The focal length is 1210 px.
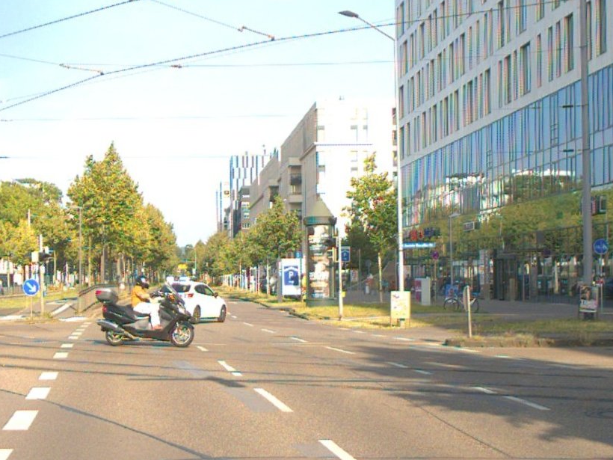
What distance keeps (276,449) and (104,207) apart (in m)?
56.5

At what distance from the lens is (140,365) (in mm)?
20714

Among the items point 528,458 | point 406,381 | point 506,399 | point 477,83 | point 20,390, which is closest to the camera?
point 528,458

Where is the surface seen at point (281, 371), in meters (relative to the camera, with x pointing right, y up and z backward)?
(-0.40, -2.14, -19.13)

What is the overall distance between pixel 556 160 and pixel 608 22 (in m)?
9.54

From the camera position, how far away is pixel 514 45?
72982 mm

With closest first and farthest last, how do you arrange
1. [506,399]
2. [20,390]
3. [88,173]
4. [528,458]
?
[528,458] < [506,399] < [20,390] < [88,173]

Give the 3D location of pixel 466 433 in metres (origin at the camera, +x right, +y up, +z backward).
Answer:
(1.54, -1.88, -11.80)

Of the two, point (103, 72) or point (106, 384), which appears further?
point (103, 72)

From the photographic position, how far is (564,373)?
19.2 m

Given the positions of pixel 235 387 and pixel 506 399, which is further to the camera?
pixel 235 387

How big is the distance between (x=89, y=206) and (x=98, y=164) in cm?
1062

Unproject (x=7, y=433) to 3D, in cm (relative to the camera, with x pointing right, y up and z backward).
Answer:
(-292, -189, -1156)

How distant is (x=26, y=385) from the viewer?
16.7 meters

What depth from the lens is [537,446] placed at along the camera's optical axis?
11031 millimetres

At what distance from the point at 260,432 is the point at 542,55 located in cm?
5809

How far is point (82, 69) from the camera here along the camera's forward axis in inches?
1007

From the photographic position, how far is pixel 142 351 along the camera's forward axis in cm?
2432

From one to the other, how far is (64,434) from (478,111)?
235ft

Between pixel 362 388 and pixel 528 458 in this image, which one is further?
pixel 362 388

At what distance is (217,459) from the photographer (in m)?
10.0

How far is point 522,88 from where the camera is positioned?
2831 inches

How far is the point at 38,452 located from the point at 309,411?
3967mm
